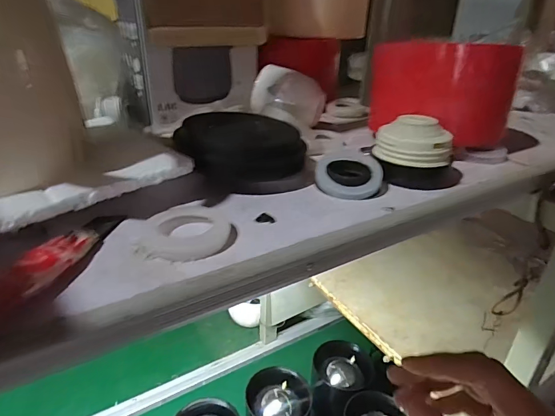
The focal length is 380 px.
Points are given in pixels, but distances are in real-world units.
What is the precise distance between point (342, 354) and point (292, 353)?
1.136ft

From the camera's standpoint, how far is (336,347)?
0.823 metres

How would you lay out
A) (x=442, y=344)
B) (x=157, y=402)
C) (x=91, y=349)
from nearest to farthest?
(x=91, y=349) → (x=442, y=344) → (x=157, y=402)

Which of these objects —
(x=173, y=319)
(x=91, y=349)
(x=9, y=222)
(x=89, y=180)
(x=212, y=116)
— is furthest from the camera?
(x=212, y=116)

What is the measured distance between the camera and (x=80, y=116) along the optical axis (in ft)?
1.030

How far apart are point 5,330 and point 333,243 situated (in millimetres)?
186

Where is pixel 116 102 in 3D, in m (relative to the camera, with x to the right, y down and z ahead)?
(-0.190, -0.125, 0.449)

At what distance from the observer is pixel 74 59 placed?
44.3 centimetres

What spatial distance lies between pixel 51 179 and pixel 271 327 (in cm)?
88.0

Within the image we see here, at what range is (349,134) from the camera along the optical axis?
49.7 centimetres

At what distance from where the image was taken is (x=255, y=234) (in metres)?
0.270

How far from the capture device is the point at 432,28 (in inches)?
57.91

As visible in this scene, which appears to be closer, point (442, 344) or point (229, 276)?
point (229, 276)

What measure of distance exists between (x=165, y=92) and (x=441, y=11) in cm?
137.2

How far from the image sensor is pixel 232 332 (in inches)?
43.90

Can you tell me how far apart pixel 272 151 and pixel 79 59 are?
0.277 metres

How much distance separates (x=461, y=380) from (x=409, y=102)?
28.0 centimetres

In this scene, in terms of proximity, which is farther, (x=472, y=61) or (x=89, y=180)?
(x=472, y=61)

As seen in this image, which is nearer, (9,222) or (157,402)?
(9,222)

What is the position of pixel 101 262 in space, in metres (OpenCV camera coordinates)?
(-0.106, 0.033, 0.229)

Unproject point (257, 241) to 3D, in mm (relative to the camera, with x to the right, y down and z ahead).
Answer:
(-14, 23, 264)

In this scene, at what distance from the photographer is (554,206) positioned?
0.368 meters

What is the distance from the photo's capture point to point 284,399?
0.753 m
